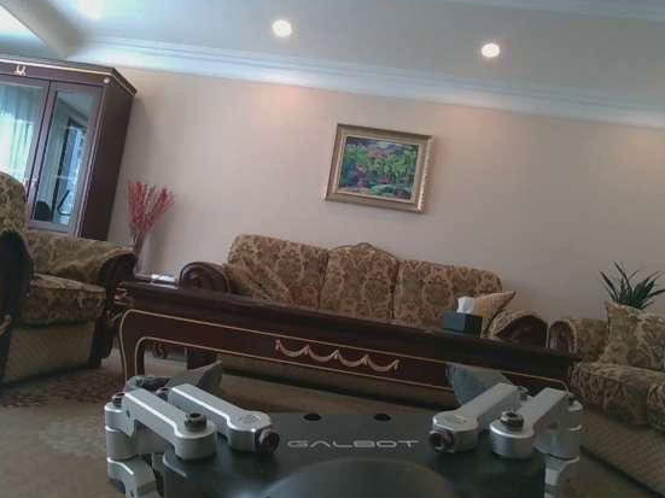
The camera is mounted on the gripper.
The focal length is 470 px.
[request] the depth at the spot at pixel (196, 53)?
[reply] 4.09 metres.
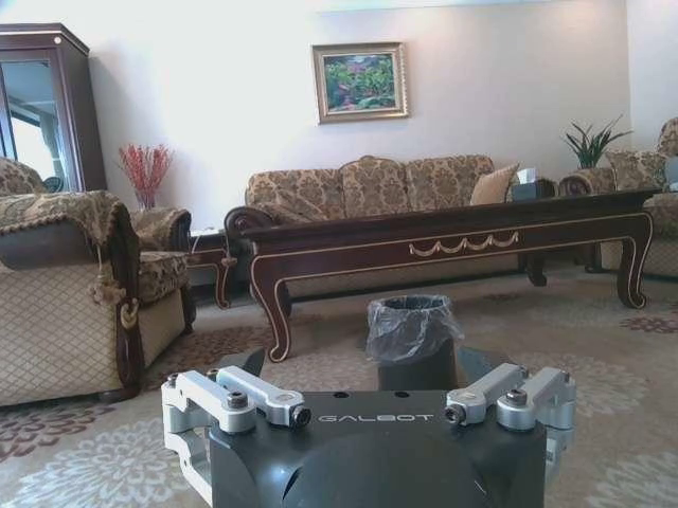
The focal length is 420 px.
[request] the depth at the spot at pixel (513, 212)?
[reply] 1.65 metres.
